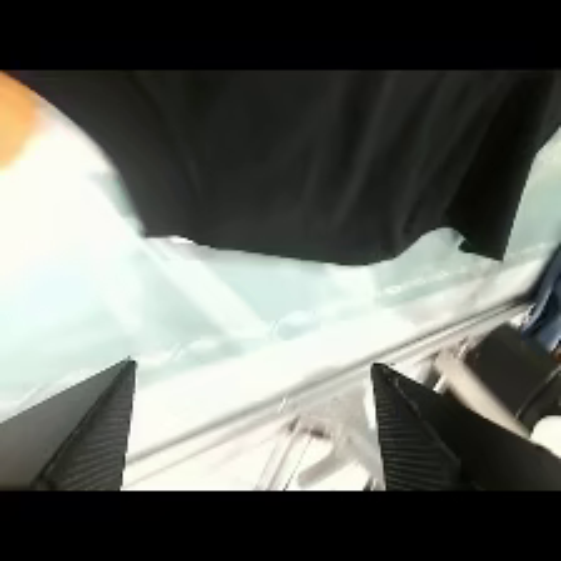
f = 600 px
Which one is farther, camera-wise: the point at <552, 191> or the point at <103, 354>? Answer: The point at <552, 191>
Is the point at <504, 356> less than 300 mm out from the lens? Write 1 for yes and 0 for no. Answer: 0
Could you figure out which of the point at <391, 93> and the point at <78, 169> is farther away? Answer: The point at <391, 93>
Which has the larger distance to the camera, the point at <411, 336> or the point at <434, 136>? Answer: The point at <411, 336>
